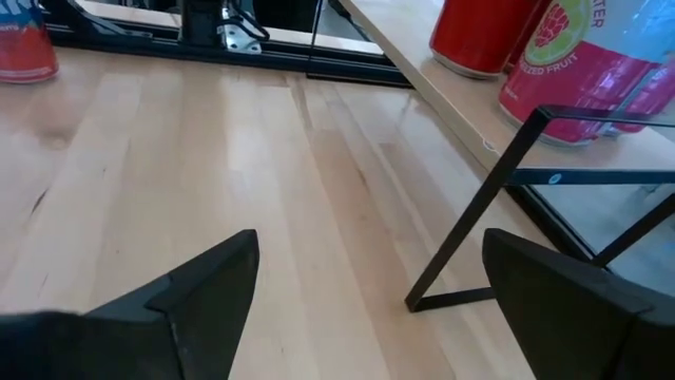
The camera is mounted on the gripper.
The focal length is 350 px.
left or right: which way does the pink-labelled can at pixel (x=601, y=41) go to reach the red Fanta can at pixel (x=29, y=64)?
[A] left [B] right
A
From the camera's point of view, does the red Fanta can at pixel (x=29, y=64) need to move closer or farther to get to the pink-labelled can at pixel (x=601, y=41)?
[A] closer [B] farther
A
